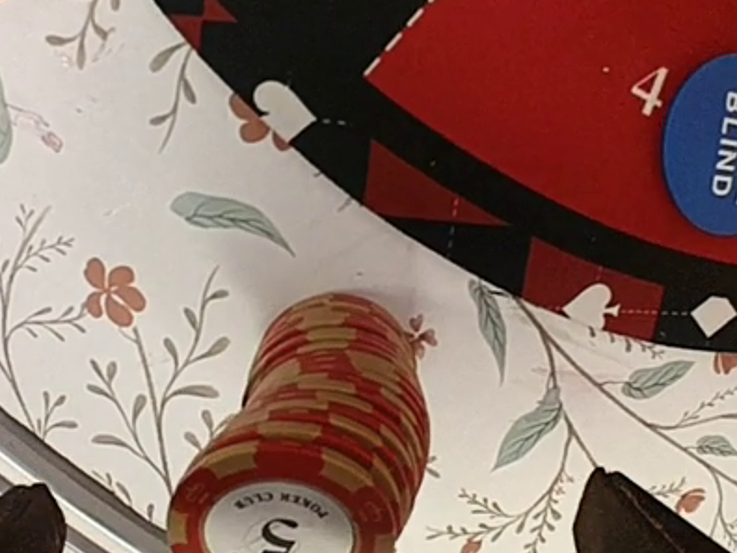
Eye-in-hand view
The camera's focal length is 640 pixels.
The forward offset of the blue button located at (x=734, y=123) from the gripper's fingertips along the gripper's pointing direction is 7.2 cm.
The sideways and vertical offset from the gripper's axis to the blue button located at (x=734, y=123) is 11.0 cm to the right and 4.6 cm up.
